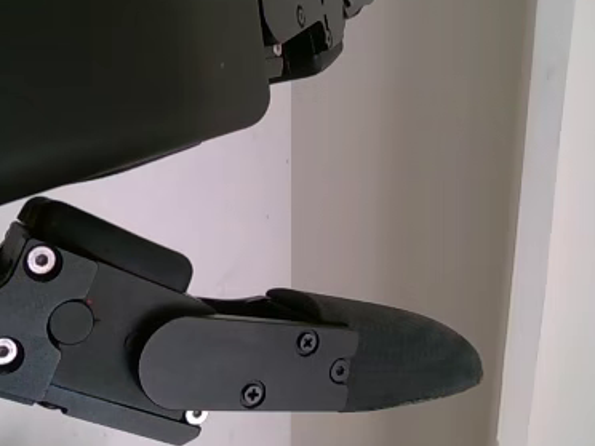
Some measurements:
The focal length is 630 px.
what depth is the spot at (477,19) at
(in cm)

46cm

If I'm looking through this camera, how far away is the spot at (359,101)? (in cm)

50cm

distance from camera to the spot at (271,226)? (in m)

0.49m

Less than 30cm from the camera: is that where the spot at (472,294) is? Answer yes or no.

no

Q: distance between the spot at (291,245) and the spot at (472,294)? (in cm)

15cm

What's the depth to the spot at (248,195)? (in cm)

45cm

